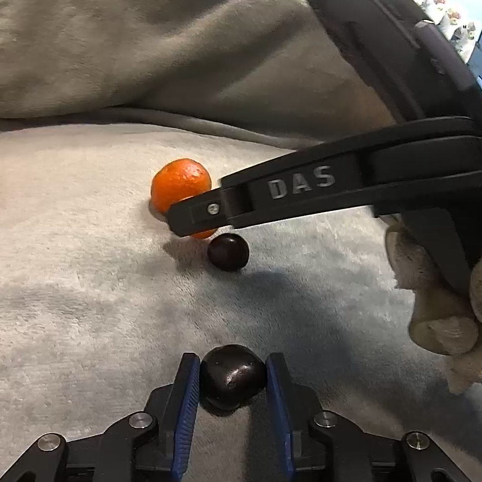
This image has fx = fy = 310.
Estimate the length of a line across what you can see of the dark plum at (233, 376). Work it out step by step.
Actual size ≈ 2.8 cm
Edge pixels: (233, 344), (233, 411)
Size in pixels = 411 − 344 = 67 px
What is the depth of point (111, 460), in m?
0.061
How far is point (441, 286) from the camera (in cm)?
10.6
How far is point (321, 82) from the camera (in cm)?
28.0
